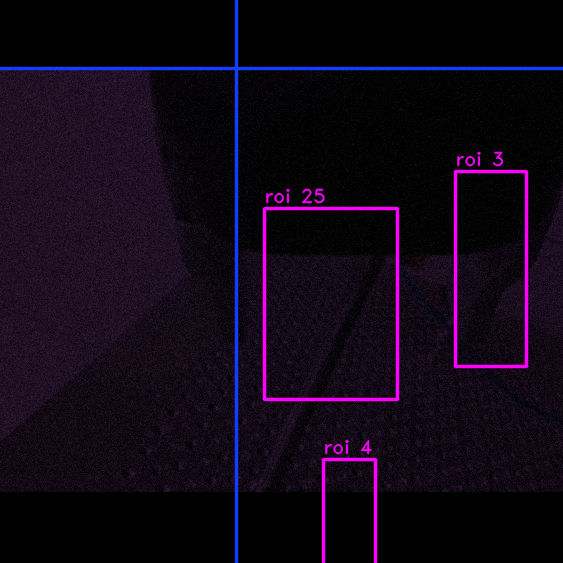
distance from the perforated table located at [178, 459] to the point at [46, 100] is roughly 114.3 cm
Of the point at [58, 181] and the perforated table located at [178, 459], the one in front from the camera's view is the perforated table located at [178, 459].
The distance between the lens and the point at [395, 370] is 52.0 cm.
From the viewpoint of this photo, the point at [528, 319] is 119.6 cm away.
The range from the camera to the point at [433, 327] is 63.4 cm.
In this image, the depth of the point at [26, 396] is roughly 130.2 cm.
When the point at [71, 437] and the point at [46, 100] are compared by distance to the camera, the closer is the point at [71, 437].
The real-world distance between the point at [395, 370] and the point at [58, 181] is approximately 105.4 cm.
